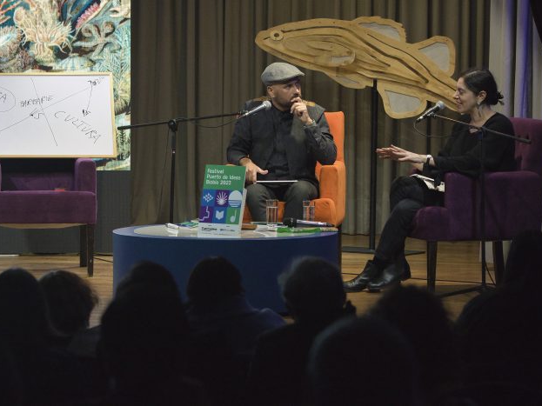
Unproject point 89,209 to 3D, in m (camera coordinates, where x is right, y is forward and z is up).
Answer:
(-1.12, 9.63, -0.04)

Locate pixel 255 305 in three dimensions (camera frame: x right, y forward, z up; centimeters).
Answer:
(-6, 639, -42)

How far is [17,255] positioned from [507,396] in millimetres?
8738

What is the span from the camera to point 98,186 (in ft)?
37.4

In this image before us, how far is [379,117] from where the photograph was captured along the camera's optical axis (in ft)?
42.7

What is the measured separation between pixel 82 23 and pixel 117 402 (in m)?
9.87

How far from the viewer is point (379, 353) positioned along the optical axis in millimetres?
2274

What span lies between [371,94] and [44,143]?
2851 mm

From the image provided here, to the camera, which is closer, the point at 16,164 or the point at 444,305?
the point at 444,305

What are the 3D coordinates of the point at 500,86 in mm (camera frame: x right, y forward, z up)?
(1503, 10219, 763)

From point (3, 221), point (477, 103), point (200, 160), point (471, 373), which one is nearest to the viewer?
point (471, 373)

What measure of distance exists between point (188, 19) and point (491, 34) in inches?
132

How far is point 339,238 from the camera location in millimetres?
8332

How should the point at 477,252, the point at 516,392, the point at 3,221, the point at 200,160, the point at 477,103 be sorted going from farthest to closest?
the point at 200,160, the point at 477,252, the point at 3,221, the point at 477,103, the point at 516,392

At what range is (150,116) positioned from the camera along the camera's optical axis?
516 inches

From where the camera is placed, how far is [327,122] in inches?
364

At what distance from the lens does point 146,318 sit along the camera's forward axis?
2696mm

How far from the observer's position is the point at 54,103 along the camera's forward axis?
34.5 feet

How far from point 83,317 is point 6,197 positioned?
5907 millimetres

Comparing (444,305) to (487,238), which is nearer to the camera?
(444,305)

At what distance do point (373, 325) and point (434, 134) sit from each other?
10.6 m

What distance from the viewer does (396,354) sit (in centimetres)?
228

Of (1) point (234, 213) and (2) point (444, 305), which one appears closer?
(2) point (444, 305)
